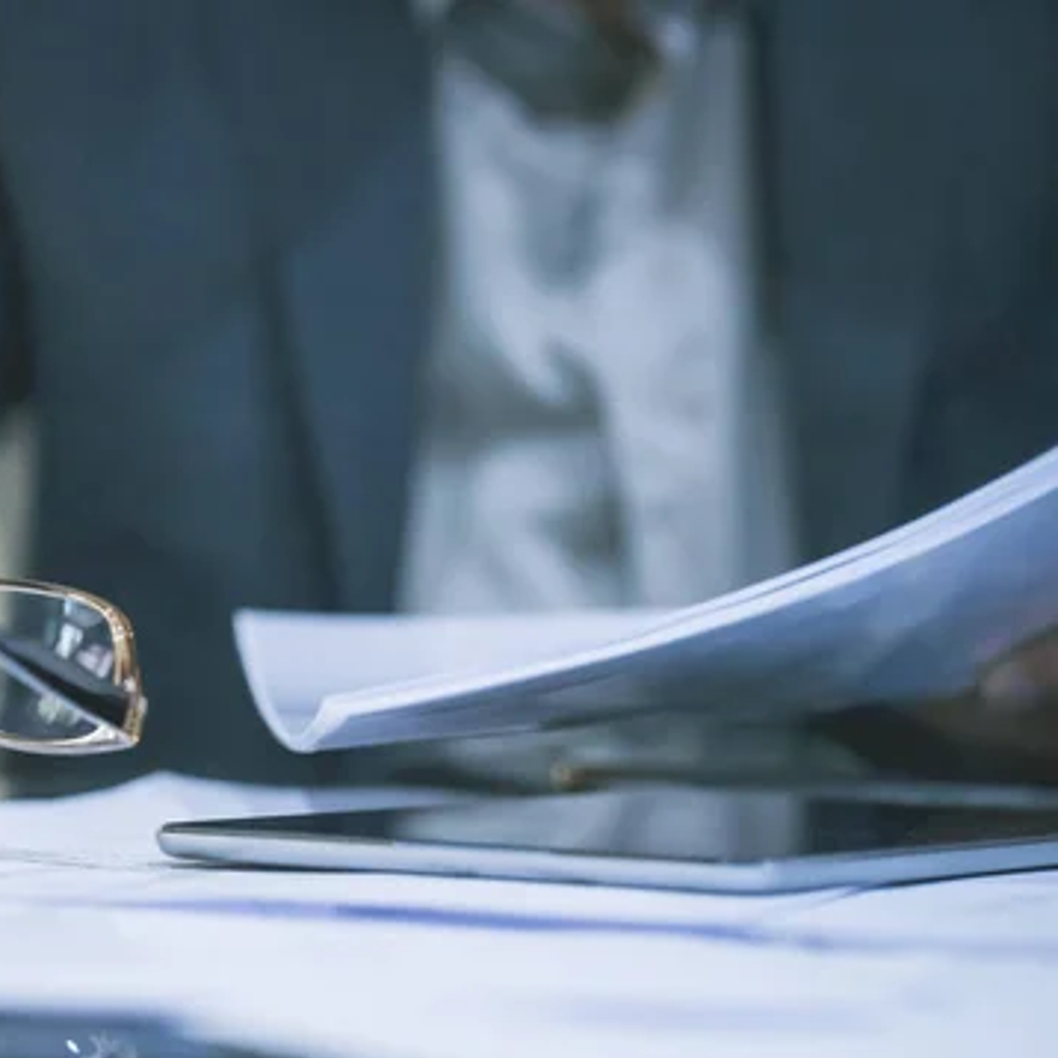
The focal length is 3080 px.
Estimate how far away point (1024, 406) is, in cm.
114.4
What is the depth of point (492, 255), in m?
1.172
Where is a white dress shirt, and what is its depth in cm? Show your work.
Position in the image: (598, 356)
Opposite edges: (551, 758), (710, 25)
Span in the image = sqrt((710 - 551)**2 + (758 - 25)**2) = 750 px
Actual span ~ 28.4 cm
Distance = focal length * actual span / span in the image = 3080 * 28.4 / 750 = 116.6 cm
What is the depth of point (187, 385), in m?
1.168
